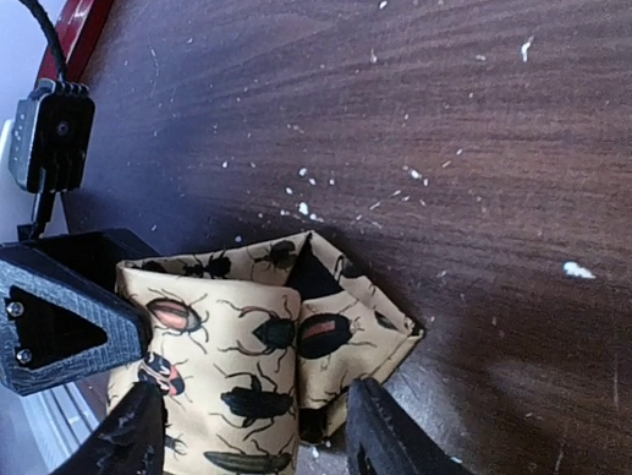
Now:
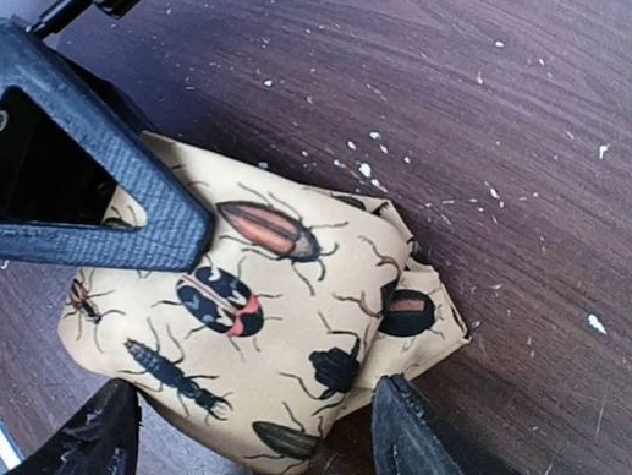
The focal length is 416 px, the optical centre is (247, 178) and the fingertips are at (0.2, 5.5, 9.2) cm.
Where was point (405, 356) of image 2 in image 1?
[328, 373]
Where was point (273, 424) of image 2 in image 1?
[217, 452]
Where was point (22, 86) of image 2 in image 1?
[16, 284]
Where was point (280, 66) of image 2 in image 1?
[228, 144]
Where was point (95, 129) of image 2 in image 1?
[62, 292]
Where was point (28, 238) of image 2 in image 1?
[61, 368]
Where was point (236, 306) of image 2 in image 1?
[165, 376]
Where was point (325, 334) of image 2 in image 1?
[225, 379]
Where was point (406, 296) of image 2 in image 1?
[316, 321]
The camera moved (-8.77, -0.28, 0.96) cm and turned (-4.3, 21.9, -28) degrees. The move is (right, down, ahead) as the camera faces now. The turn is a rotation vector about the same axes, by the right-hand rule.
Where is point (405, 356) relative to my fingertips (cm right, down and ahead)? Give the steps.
In image 1: (328, 373)
Lens distortion: large, but it mostly cancels out here
With the camera's turn undone = (328, 373) rotated by (4.3, -21.9, 28) degrees = (78, 320)
Shift in x = 78 − 405 = -327 px
Pixels from centre = 78 − 247 = -169 px
Depth = (focal length × move right − pixels from centre × move ahead) ÷ shift = (416 × (-8.77) − (-169) × 0.96) ÷ (-327) = (-3648.32 − (-162.24)) ÷ (-327) = -3486.08 ÷ (-327) = 10.7 cm
Right of the camera ≈ 4.6 cm
Down from the camera ≈ 5.1 cm
Offset = (right, down, depth) − fingertips = (4.6, 5.1, 10.7) − (0.2, 5.5, 9.2) = (4.4, -0.4, 1.5) cm
Is that point where the fingertips would close? no
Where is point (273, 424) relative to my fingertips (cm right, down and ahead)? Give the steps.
In image 1: (217, 452)
Lens distortion: too large to triangulate
Depth ≈ 8.4 cm
Right of the camera ≈ 0.6 cm
Down from the camera ≈ 5.7 cm
Offset = (right, down, depth) − fingertips = (0.6, 5.7, 8.4) − (0.2, 5.5, 9.2) = (0.4, 0.2, -0.8) cm
Is that point where the fingertips would close? yes
